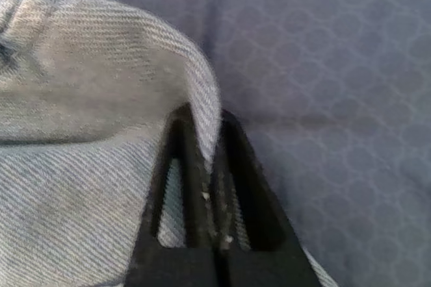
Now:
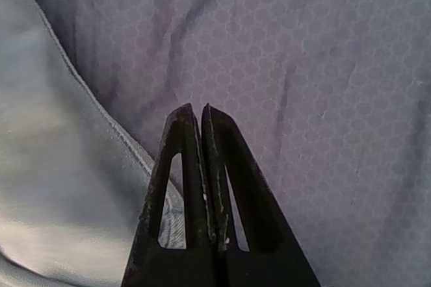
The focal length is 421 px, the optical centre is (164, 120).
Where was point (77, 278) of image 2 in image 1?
out of view
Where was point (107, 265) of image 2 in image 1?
out of view
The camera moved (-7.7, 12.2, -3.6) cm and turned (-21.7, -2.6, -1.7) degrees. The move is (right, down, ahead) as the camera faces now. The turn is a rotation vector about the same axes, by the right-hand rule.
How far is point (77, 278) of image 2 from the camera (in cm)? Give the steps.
Match in image 1: out of view, so can't triangulate
Depth ≈ 20.0 cm
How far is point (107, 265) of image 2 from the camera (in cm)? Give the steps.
Match in image 1: out of view, so can't triangulate
Depth ≈ 19.4 cm
